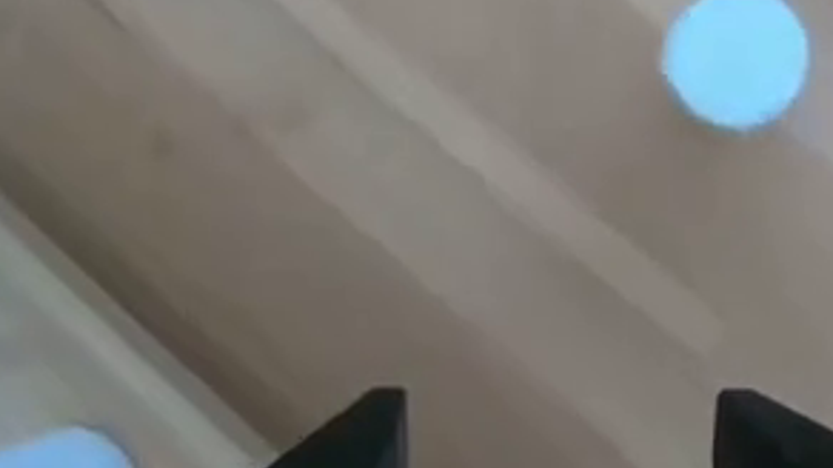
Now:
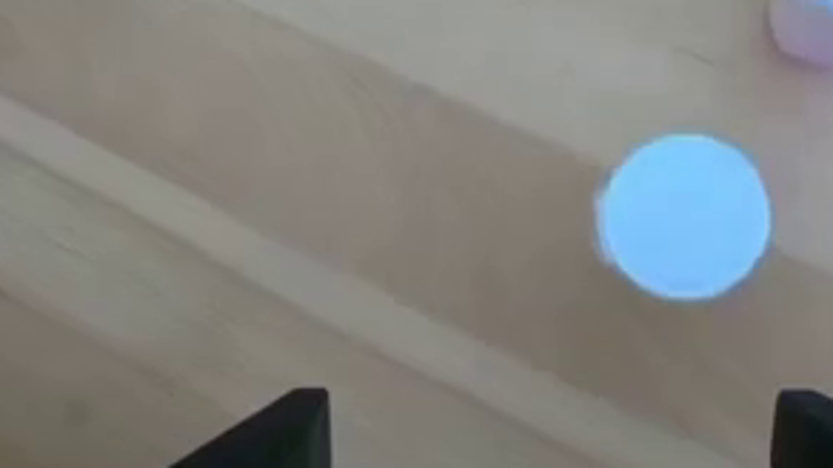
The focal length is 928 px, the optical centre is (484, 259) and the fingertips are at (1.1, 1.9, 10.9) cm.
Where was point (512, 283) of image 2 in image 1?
[564, 114]
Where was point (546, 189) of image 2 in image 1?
[610, 40]
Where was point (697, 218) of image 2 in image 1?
[746, 57]
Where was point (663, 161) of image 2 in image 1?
[729, 6]
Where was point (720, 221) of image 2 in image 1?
[762, 60]
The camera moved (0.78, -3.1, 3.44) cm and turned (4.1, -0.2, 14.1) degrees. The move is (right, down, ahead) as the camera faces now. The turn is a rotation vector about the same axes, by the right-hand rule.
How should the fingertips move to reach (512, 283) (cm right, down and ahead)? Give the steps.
Same point in image 1: (564, 114)
Lens distortion: small
With the camera's turn undone = (564, 114) rotated by (-4.1, 0.2, -14.1) degrees = (537, 165)
Parallax in y = 165 − 283 = -118 px
Pixels from centre = 165 − 259 = -94 px
Depth = (focal length × move down − pixels from centre × move ahead) / parallax = (928 × (-3.1) − (-94) × 3.44) / (-118) = (-2876.8 − (-323.36)) / (-118) = -2553.44 / (-118) = 21.6 cm
Right of the camera = (x − centre x) × depth / focal length = (512 − 484) × 21.6 / 928 = 0.7 cm
Down from the camera = (y − centre y) × depth / focal length = (283 − 259) × 21.6 / 928 = 0.6 cm
Offset = (right, down, depth) − fingertips = (0.7, 0.6, 21.6) − (1.1, 1.9, 10.9) = (-0.4, -1.3, 10.7) cm
If I closed now, would that point be between the fingertips? no
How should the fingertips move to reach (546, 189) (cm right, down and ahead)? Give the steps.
Same point in image 1: (610, 40)
Lens distortion: small
With the camera's turn undone = (610, 40) rotated by (-4.1, 0.2, -14.1) degrees = (563, 84)
Parallax in y = 84 − 189 = -105 px
Pixels from centre = 84 − 259 = -175 px
Depth = (focal length × move down − pixels from centre × move ahead) / parallax = (928 × (-3.1) − (-175) × 3.44) / (-105) = (-2876.8 − (-602)) / (-105) = -2274.8 / (-105) = 21.7 cm
Right of the camera = (x − centre x) × depth / focal length = (546 − 484) × 21.7 / 928 = 1.4 cm
Down from the camera = (y − centre y) × depth / focal length = (189 − 259) × 21.7 / 928 = -1.6 cm
Offset = (right, down, depth) − fingertips = (1.4, -1.6, 21.7) − (1.1, 1.9, 10.9) = (0.3, -3.5, 10.8) cm
If I closed now, would that point be between the fingertips? no
